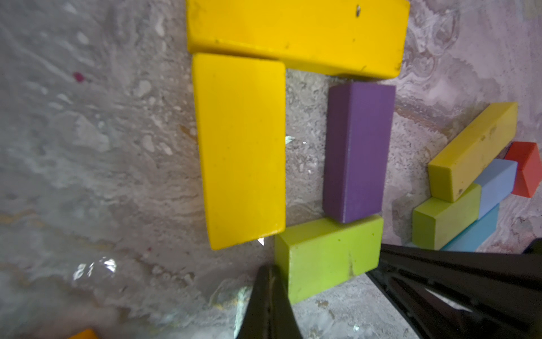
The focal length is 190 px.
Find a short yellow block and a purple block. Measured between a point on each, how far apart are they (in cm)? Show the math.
Short yellow block: at (240, 149), depth ≈ 6.4 cm
Purple block: at (356, 152), depth ≈ 8.6 cm
Offset in the image plane ≈ 4.9 cm
Depth offset = 8.6 − 6.4 = 2.2 cm
Straight-line distance = √(offset in the image plane² + depth offset²) = √(4.9² + 2.2²) = 5.4 cm
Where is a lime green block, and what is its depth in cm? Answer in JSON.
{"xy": [328, 255], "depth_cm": 9.2}
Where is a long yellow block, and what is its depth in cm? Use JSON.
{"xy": [296, 35], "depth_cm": 6.4}
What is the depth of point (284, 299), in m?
0.07
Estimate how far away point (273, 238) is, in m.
0.10
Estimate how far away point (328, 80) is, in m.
0.09
